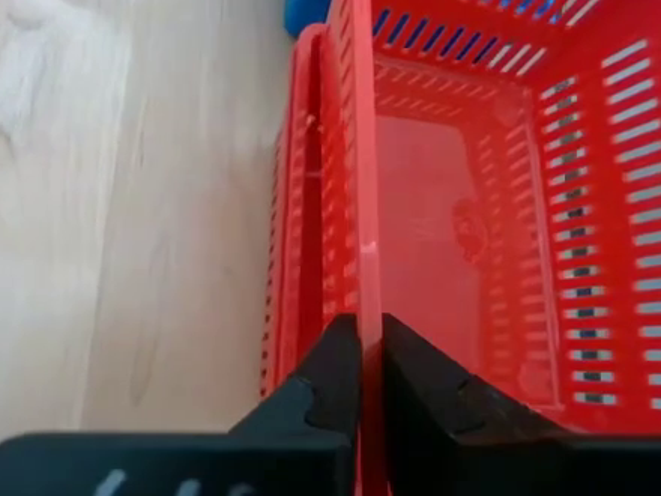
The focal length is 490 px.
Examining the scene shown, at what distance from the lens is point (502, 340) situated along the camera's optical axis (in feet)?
0.61

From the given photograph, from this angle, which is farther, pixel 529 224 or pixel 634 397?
pixel 529 224

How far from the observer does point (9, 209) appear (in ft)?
0.57

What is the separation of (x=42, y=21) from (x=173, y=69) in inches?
2.10

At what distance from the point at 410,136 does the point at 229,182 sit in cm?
8.0

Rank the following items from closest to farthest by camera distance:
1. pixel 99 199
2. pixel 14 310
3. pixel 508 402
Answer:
pixel 508 402, pixel 14 310, pixel 99 199

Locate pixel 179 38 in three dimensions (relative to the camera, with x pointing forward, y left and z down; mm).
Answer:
(218, 68, -95)

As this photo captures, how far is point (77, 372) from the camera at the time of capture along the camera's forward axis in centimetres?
17.2

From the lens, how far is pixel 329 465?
0.116ft

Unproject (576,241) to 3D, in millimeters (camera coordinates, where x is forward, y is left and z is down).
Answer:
(189, -94, -3)

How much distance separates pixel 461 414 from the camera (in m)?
0.06

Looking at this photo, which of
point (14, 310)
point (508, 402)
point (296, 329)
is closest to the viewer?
point (508, 402)

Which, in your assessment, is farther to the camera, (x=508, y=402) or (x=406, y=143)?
(x=406, y=143)

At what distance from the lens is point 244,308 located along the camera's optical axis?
0.20 m

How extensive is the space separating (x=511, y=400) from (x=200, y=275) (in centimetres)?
15.3

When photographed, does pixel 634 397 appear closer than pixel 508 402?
No

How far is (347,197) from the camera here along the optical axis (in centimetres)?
11.5

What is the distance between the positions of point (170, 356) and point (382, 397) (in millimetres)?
122

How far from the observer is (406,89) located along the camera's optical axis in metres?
0.20

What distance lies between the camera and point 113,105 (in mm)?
199

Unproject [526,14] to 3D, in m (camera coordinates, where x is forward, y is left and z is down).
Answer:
(0.184, -0.073, -0.087)

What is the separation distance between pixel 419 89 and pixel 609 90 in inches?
2.73

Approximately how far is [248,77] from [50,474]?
218 millimetres
